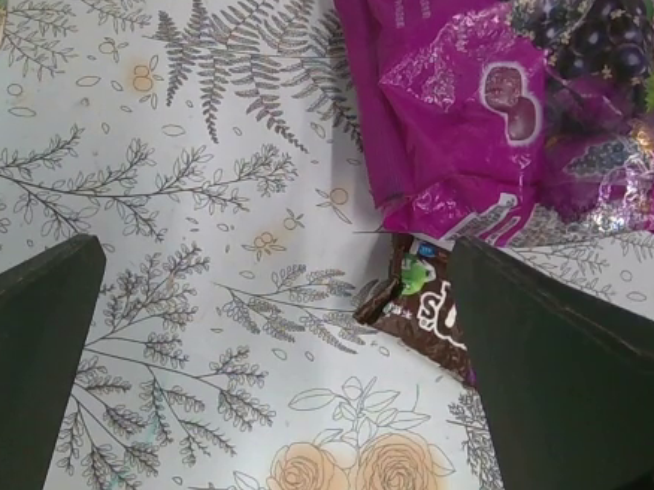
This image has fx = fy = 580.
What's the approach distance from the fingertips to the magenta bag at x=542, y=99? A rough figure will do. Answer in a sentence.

The gripper's remaining advance to be level with the magenta bag is 108 mm.

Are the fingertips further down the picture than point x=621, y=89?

Yes.

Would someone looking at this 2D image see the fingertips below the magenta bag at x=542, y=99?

Yes.

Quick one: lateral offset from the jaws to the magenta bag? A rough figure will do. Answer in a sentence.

With respect to the gripper tips, the lateral displacement of the magenta bag is 116 mm right.

